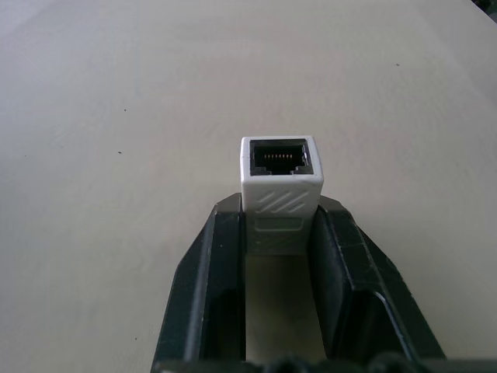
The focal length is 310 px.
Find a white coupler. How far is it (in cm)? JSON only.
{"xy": [279, 183], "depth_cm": 7.5}
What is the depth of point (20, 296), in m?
0.091
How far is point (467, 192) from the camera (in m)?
0.117
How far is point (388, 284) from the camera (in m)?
0.061
